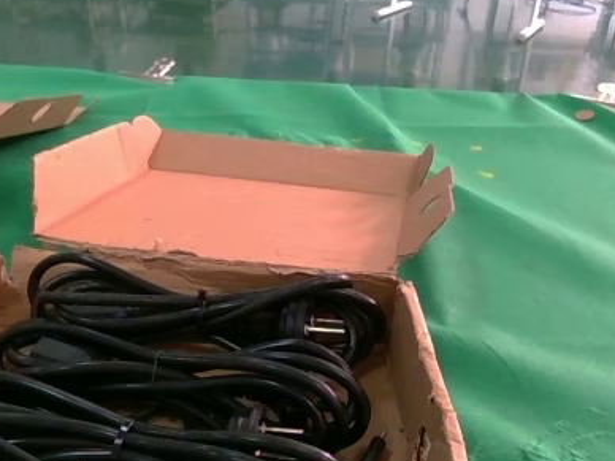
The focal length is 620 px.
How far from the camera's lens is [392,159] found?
517 mm

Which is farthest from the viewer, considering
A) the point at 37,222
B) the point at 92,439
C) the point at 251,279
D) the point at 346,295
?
the point at 37,222

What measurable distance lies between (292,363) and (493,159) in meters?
0.35

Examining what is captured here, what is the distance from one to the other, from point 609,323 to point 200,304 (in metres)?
0.25

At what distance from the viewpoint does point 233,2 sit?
383.3cm

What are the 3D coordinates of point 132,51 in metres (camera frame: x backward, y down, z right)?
(-3.118, -0.910, -0.891)

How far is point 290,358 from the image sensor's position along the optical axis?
299mm

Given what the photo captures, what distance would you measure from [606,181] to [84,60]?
2.91 meters

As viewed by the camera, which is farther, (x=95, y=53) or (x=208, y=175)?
(x=95, y=53)

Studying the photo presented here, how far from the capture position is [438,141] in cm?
60.4

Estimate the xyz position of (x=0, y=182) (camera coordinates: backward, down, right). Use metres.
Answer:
(-0.508, -0.040, -0.257)

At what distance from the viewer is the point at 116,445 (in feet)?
0.88

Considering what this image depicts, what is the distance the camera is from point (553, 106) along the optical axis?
2.237 feet

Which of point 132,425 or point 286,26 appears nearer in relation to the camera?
point 132,425

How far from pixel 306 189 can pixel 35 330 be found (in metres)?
0.25

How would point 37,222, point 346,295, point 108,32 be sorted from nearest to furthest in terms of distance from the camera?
point 346,295 → point 37,222 → point 108,32

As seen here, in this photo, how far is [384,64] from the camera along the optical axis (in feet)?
9.79

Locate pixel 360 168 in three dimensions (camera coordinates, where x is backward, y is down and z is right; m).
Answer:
(-0.517, -0.051, 0.043)

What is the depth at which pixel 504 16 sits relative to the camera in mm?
3602

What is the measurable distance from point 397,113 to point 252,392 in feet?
1.44

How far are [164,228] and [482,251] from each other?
227 millimetres

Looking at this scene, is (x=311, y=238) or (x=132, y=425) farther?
(x=311, y=238)

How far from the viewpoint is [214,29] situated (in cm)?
341.1
